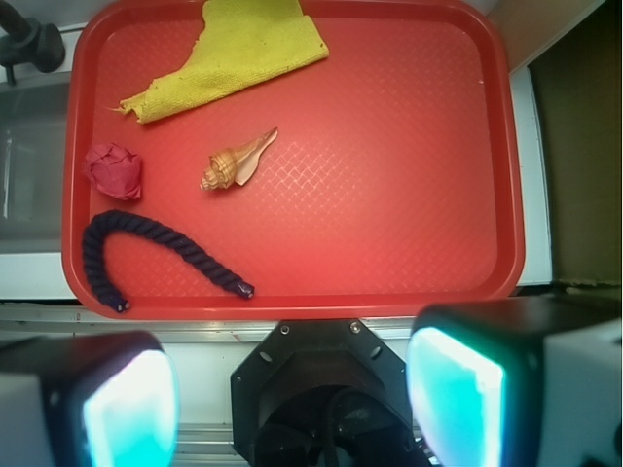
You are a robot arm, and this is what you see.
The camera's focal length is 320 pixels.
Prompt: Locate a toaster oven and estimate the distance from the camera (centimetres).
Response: can't see any toaster oven

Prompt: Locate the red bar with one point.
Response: not in this picture

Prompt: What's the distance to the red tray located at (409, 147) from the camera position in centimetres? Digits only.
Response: 30.2

